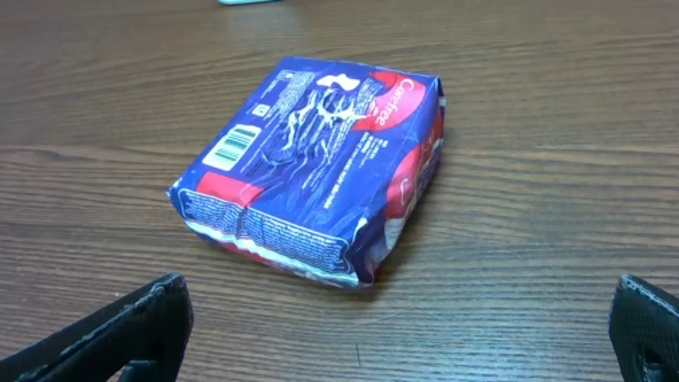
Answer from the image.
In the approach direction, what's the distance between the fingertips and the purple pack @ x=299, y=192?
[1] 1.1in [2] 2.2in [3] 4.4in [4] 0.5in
3
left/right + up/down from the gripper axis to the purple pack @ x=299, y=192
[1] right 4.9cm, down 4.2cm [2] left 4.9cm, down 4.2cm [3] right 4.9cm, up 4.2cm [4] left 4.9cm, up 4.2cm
2
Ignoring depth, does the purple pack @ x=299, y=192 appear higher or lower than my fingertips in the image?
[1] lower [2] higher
2
